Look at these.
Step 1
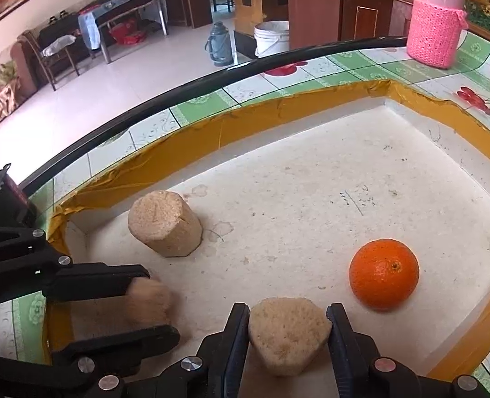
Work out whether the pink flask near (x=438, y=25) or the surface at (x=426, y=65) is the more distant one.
surface at (x=426, y=65)
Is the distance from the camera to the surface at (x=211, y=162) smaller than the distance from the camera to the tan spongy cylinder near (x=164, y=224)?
no
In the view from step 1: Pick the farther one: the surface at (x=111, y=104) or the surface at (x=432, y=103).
surface at (x=111, y=104)
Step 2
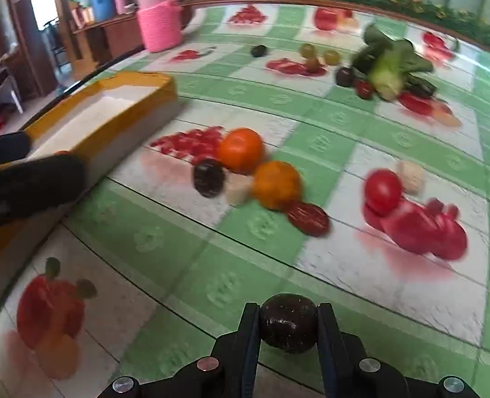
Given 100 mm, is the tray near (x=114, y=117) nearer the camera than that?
no
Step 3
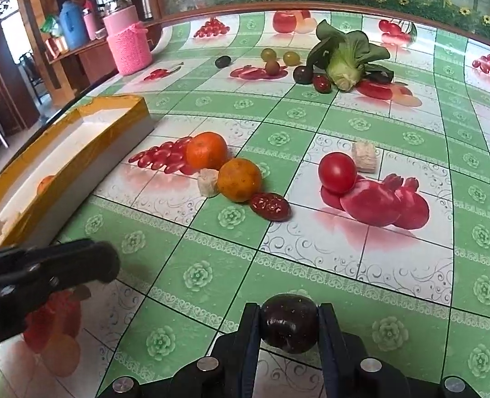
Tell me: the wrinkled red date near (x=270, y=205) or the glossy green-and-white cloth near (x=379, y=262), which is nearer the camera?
glossy green-and-white cloth
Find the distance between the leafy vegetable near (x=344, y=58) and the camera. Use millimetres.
307
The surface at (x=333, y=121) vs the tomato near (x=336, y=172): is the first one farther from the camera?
yes
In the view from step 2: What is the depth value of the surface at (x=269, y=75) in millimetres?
339
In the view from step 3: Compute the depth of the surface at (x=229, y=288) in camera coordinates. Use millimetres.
167
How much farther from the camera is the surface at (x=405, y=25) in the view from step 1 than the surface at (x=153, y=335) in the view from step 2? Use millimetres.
817
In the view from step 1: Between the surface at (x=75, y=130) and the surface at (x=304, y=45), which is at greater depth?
surface at (x=75, y=130)
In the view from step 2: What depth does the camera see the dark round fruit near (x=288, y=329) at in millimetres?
98
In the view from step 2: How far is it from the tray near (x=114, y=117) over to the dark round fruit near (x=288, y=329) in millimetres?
214
